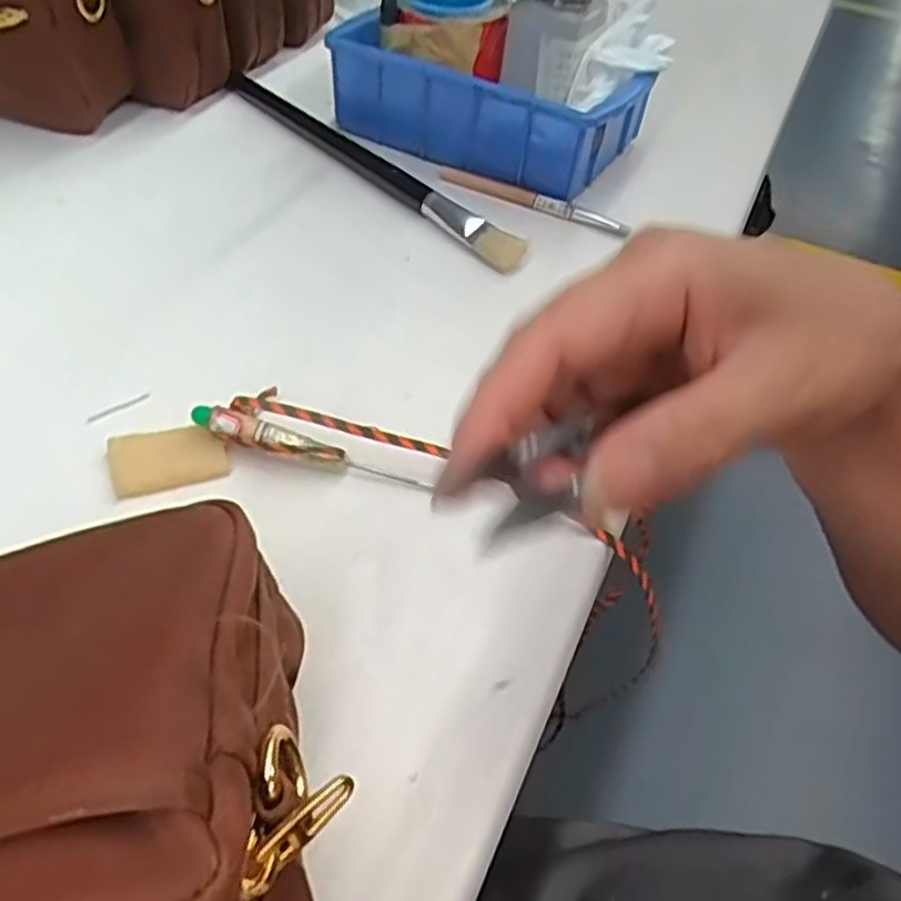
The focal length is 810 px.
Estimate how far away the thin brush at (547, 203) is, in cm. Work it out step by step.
Edge pixels: (440, 171), (630, 231)
Actual span across the view: about 12.4 cm
Apparent span = sqrt((630 - 440)^2 + (231 - 171)^2) = 199 px
Distance = focal length * actual span / apparent span = 810 * 12.4 / 199 = 50.5 cm
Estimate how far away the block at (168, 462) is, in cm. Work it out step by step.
Edge pixels: (107, 468), (226, 448)
Actual span across the view: about 5.1 cm
Apparent span = sqrt((226 - 107)^2 + (468 - 448)^2) = 121 px
Distance = focal length * actual span / apparent span = 810 * 5.1 / 121 = 34.1 cm
